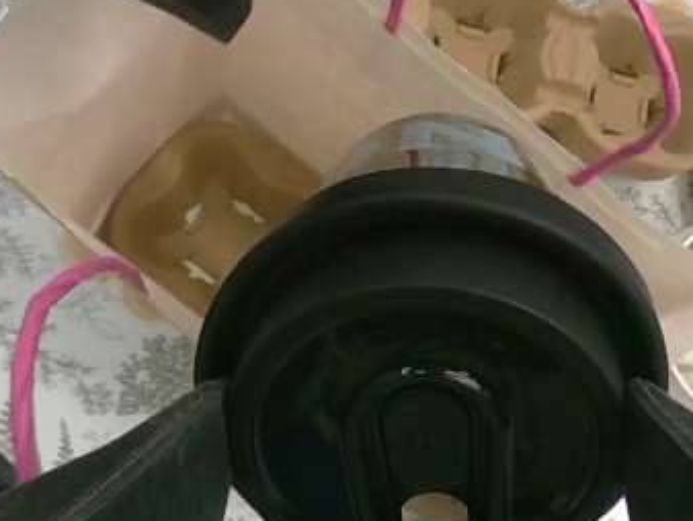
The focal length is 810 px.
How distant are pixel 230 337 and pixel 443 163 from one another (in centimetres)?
5.1

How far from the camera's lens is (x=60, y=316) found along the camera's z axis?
18.56 inches

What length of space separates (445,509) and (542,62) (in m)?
0.380

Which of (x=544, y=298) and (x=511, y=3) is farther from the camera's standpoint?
(x=511, y=3)

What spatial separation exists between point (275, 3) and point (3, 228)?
10.78 inches

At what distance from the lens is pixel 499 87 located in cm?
50.6

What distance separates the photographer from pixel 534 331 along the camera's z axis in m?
0.123

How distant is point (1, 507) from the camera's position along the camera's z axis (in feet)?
0.297

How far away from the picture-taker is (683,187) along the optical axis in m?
0.552

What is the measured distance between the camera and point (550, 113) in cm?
47.7

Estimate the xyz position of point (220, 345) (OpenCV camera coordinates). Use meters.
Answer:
(-0.022, 0.015, 0.147)

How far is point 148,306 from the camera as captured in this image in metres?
0.480

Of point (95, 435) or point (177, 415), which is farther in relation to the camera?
point (95, 435)

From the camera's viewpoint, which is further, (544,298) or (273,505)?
(273,505)

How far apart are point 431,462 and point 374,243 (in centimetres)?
4.1

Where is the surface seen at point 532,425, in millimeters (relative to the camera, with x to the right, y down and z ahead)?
(32, 28, 135)

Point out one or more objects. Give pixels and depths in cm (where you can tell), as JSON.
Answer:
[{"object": "cardboard cup carrier", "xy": [220, 214]}, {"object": "open paper bag", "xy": [56, 101]}, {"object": "takeout coffee", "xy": [419, 306], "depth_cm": 12.5}]

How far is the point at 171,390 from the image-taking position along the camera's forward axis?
1.559ft
